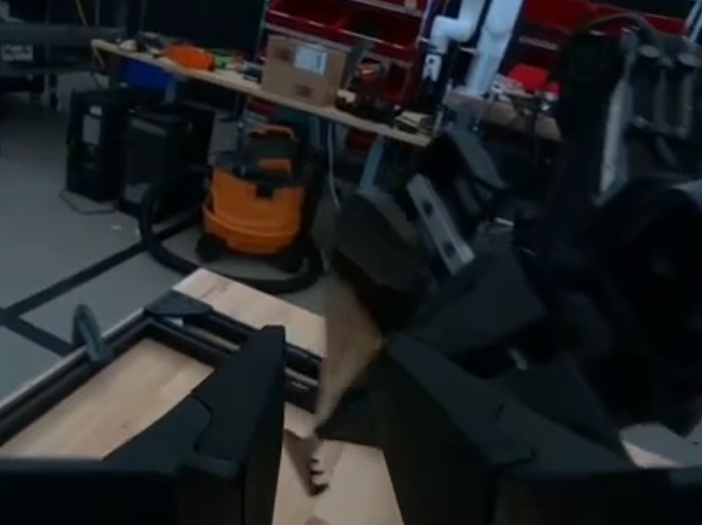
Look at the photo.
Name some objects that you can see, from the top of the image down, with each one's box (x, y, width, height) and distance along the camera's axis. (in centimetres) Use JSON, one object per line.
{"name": "red plastic bin", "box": [341, 10, 81, 52], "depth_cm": 367.9}
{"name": "cardboard box", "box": [261, 35, 85, 70], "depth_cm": 248.4}
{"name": "blue plastic bin", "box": [123, 59, 50, 31], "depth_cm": 327.3}
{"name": "orange shop vacuum", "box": [140, 124, 183, 170], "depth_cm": 249.3}

